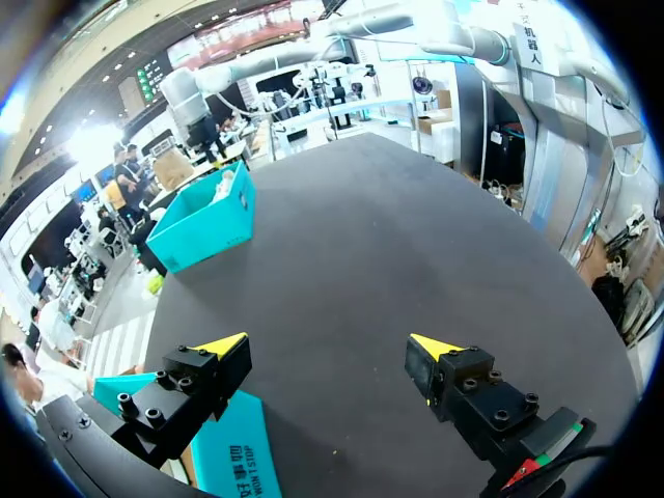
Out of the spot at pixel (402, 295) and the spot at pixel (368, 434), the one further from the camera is the spot at pixel (402, 295).
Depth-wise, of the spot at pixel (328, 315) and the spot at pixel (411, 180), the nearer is the spot at pixel (328, 315).
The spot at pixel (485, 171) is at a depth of 66 in.
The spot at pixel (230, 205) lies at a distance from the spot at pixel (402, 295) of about 17 in.
